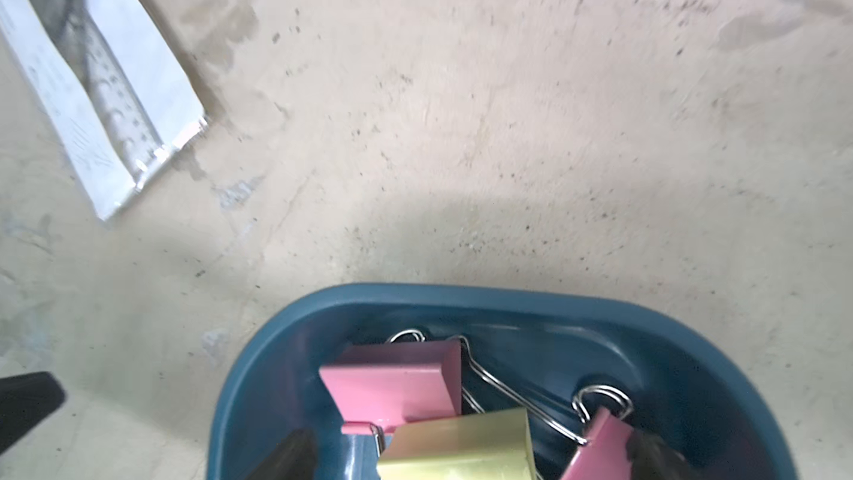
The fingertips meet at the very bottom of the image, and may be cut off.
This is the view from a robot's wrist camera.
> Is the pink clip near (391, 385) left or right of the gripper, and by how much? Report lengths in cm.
It's 3.1 cm left.
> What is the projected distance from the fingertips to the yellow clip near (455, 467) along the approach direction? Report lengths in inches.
1.1 in in the pointing direction.
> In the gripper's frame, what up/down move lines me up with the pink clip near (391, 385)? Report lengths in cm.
It's 2.9 cm down.
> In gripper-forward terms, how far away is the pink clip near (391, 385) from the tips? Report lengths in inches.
I'd say 1.9 in.
